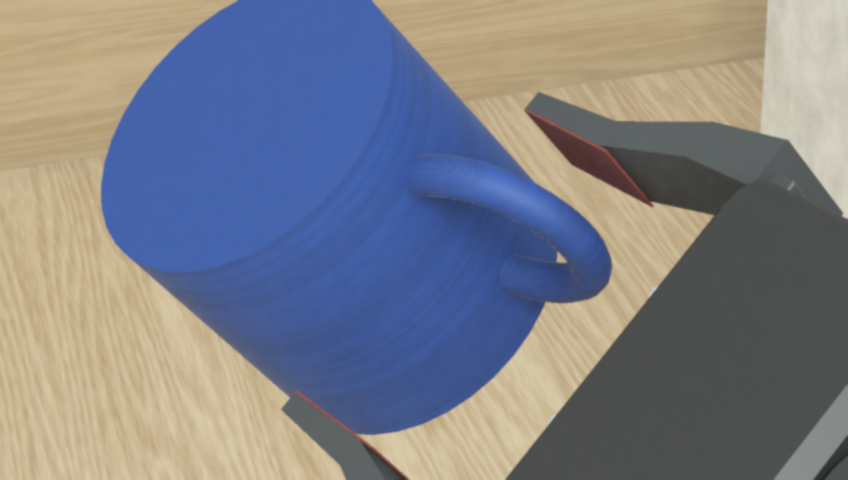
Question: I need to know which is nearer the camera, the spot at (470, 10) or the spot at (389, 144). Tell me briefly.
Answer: The spot at (389, 144) is closer to the camera.

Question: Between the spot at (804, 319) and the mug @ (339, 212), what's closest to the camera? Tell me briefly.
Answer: I'd say the spot at (804, 319).

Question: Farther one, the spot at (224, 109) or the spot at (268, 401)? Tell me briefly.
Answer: The farther one is the spot at (268, 401).

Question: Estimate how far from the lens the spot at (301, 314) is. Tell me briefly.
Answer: It's about 56.6 cm away.

